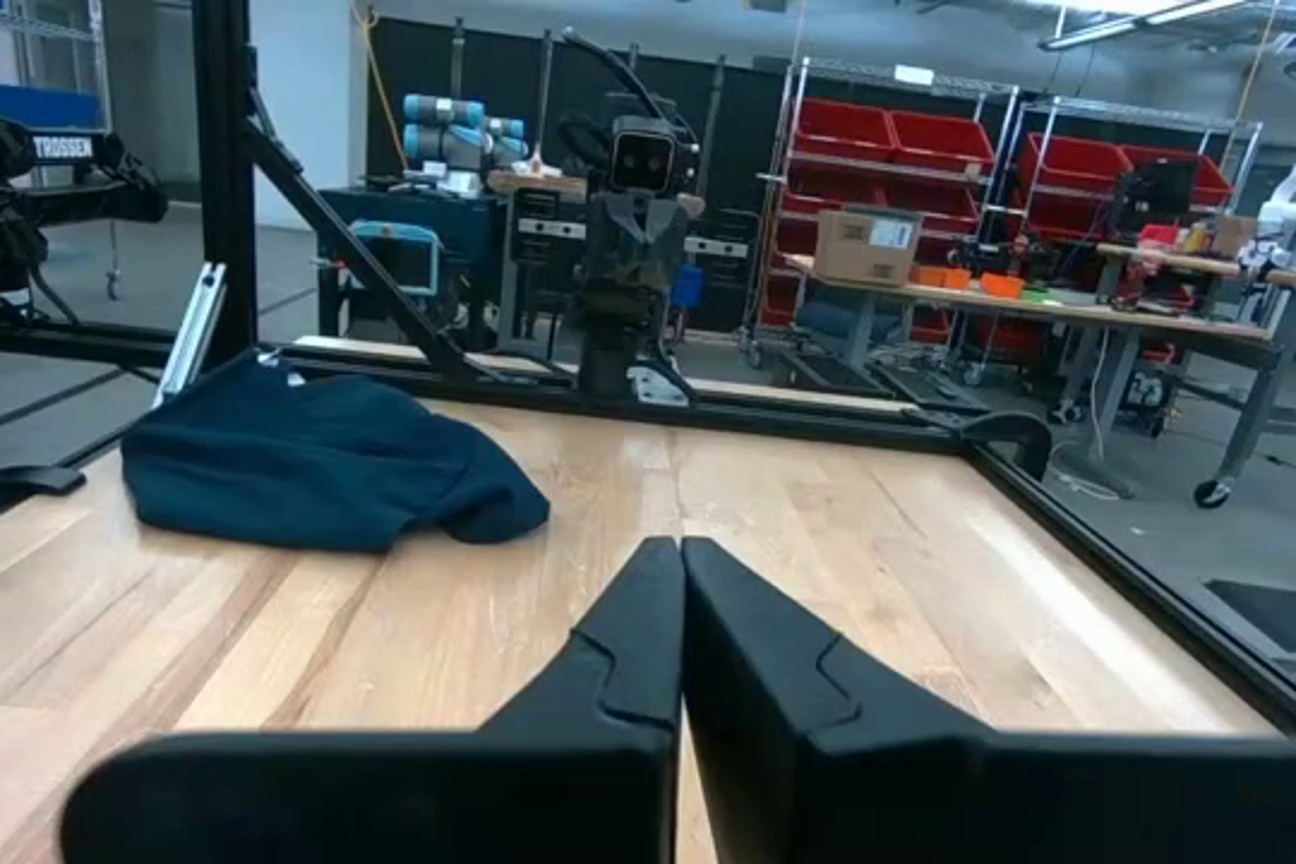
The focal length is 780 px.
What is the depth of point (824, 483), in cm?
66.2
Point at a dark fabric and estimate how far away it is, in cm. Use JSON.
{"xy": [313, 466], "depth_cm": 49.7}
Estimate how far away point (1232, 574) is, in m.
2.59
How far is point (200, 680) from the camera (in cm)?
34.5
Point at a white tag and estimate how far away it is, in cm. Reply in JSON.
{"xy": [918, 75], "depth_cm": 423.9}
